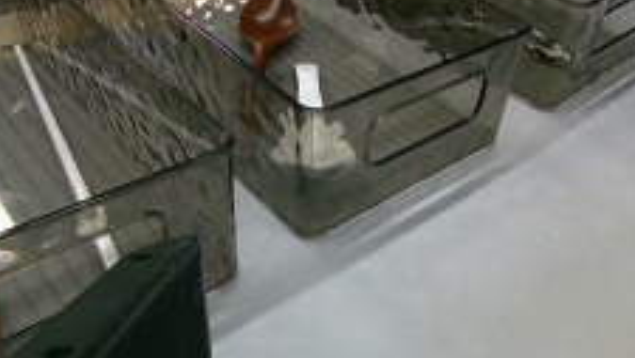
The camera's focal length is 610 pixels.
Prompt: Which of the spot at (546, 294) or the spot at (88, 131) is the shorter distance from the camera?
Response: The spot at (546, 294).

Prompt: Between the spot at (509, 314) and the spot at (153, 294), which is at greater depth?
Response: The spot at (509, 314).

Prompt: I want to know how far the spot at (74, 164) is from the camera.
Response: ~33.5 cm.

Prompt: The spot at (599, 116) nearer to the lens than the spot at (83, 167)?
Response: No.

